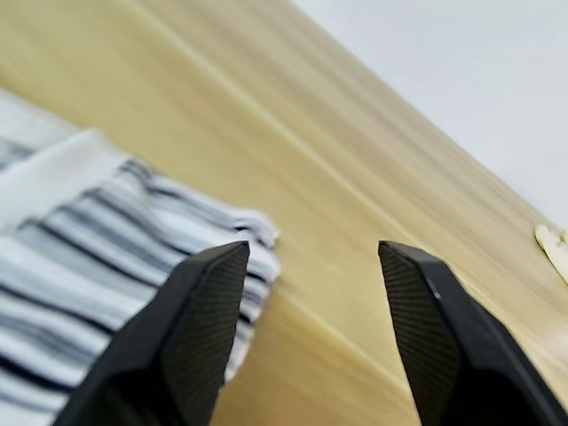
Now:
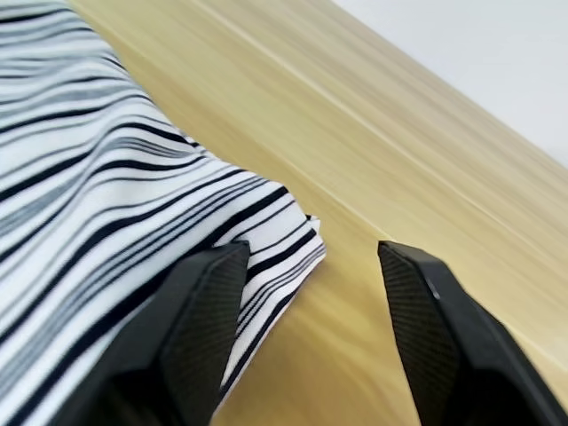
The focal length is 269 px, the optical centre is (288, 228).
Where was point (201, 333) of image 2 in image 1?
on the gripper
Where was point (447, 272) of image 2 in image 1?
on the gripper
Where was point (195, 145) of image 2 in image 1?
moved
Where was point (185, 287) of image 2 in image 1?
on the gripper
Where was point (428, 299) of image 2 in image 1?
on the gripper
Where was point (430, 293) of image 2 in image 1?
on the gripper
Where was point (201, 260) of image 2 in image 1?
on the gripper
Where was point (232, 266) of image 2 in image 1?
on the gripper
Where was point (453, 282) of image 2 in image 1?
on the gripper
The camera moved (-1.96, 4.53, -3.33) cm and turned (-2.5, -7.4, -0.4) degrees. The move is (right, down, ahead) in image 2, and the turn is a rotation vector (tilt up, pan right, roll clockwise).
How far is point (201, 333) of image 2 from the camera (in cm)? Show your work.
Match in image 1: it moves with the camera, so can't triangulate
Estimated depth ≈ 6.5 cm
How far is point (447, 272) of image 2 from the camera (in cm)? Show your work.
Match in image 1: it moves with the camera, so can't triangulate
Estimated depth ≈ 6.8 cm
